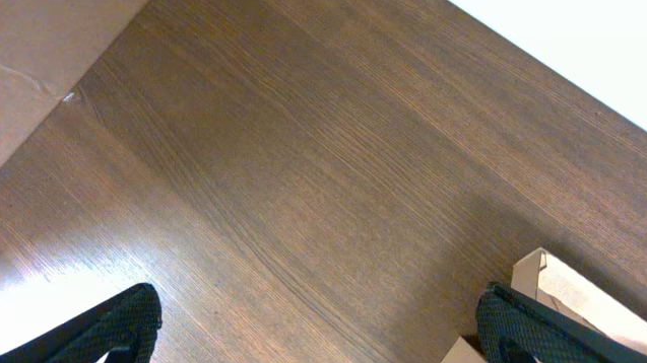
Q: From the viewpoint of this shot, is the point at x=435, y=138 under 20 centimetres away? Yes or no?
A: No
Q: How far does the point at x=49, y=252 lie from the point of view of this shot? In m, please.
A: About 0.440 metres
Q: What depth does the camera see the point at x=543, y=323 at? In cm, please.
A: About 6.8 centimetres
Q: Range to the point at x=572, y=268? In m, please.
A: About 0.373 metres
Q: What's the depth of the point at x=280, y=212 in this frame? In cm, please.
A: About 41.6 centimetres
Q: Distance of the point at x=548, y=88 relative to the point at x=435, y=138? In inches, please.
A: About 6.1 inches
